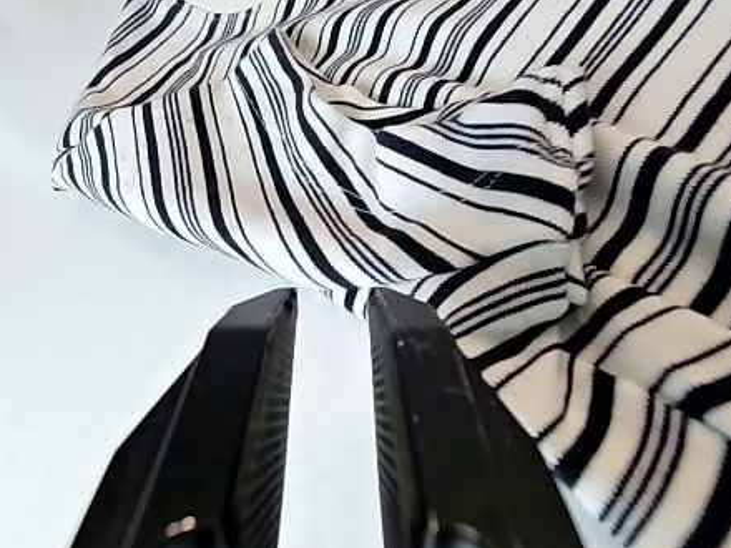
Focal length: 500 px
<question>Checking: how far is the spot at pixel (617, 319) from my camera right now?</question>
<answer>100 millimetres.</answer>
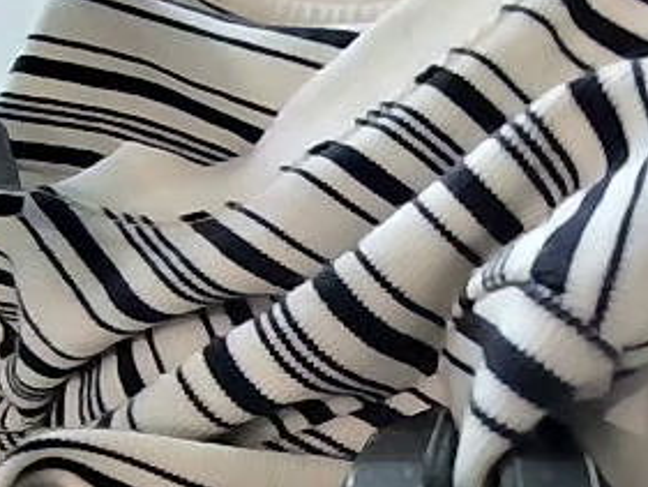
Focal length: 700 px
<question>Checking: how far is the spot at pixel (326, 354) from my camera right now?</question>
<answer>98 millimetres.</answer>
